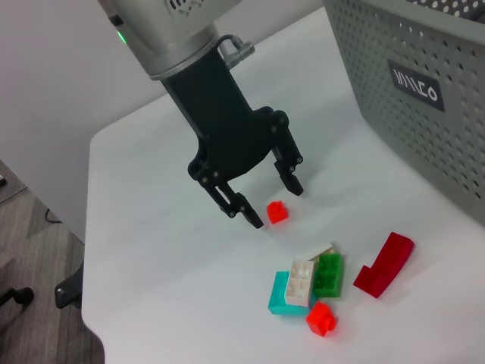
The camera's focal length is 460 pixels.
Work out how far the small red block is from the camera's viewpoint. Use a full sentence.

The camera sees the small red block at a depth of 397 mm.

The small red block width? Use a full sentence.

To fit around the small red block, the fingers should spread 17 mm.

